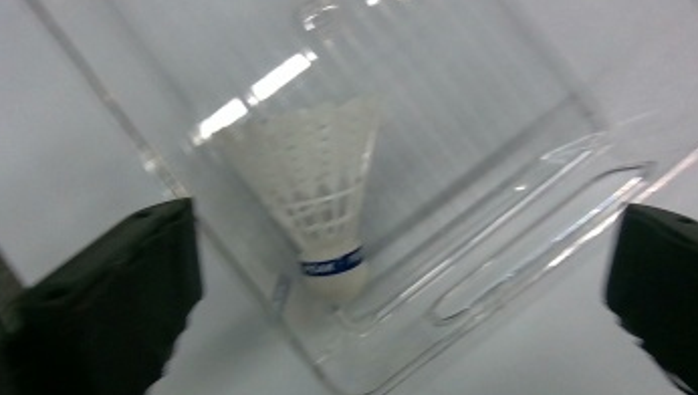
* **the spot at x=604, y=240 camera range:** 7.7 in
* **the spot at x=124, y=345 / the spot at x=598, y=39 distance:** 8.7 in
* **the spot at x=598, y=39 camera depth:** 7.8 in
